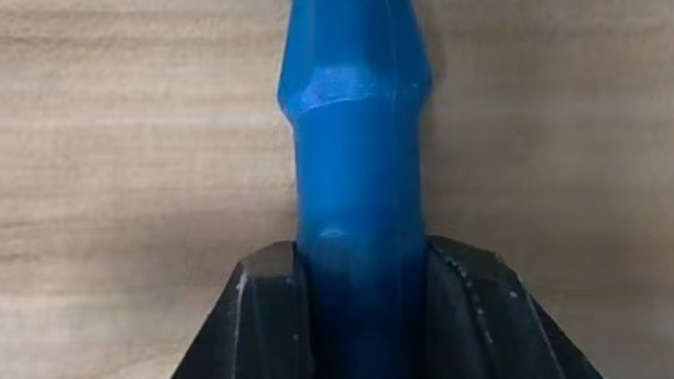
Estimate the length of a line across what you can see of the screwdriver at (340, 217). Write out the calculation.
True size ≈ 1.7 cm
Edges: (297, 217), (421, 217)
Size in the image = 421 - 297 = 124 px
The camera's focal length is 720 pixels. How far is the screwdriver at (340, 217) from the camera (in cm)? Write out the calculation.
Distance from the camera = focal length × true size / size in the image = 720 × 1.7 / 124 = 9.9 cm
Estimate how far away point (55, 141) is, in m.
0.12
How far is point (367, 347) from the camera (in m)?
0.09
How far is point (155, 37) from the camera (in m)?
0.13
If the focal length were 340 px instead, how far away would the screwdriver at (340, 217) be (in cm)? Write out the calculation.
Distance from the camera = focal length × true size / size in the image = 340 × 1.7 / 124 = 4.7 cm
